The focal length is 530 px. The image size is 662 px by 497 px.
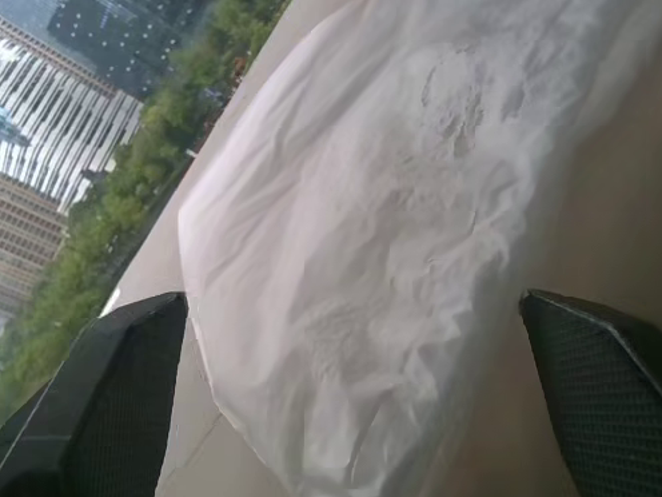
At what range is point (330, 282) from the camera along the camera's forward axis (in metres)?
0.158

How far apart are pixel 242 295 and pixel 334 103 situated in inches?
4.16

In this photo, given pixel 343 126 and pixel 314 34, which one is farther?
pixel 314 34

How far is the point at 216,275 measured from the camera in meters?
0.248

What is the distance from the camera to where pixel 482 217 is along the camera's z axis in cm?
10.4

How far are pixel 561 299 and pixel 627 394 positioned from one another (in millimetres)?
24

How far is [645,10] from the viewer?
0.121m

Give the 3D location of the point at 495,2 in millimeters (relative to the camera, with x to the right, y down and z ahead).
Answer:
(55, -83, 184)

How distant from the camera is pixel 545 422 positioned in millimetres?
85

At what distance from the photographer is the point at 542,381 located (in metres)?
0.088

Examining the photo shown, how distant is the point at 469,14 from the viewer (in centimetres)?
19.7

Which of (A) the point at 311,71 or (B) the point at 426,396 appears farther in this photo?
(A) the point at 311,71

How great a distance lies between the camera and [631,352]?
0.229ft

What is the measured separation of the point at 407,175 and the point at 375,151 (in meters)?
0.034

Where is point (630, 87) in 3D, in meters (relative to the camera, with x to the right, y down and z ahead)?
(0.062, -0.033, 0.112)

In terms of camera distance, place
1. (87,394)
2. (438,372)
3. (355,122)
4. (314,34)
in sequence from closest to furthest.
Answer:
(87,394), (438,372), (355,122), (314,34)

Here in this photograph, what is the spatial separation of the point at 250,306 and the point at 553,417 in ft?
0.465

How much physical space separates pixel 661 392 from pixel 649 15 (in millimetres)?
93

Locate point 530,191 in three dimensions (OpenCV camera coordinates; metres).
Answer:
(0.037, -0.011, 0.101)

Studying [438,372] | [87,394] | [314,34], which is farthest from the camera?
[314,34]

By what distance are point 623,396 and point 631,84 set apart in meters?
0.072

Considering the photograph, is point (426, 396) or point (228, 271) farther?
point (228, 271)

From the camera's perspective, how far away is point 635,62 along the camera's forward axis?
115 millimetres
